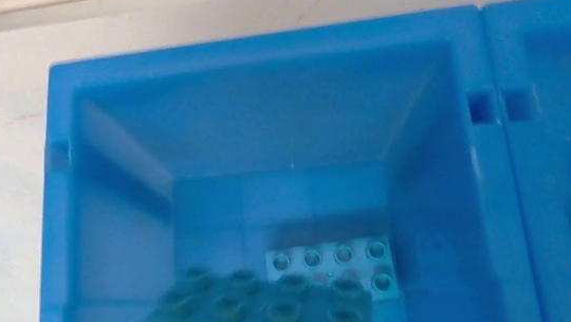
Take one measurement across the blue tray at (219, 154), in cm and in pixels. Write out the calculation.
Real size ≈ 15.0 cm
Edges: (42, 293), (521, 224)
Size in the image = √((521 − 42)² + (293 − 224)²) = 484 px
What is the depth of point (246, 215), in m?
0.242
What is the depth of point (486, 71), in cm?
13.1
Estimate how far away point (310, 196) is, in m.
0.238
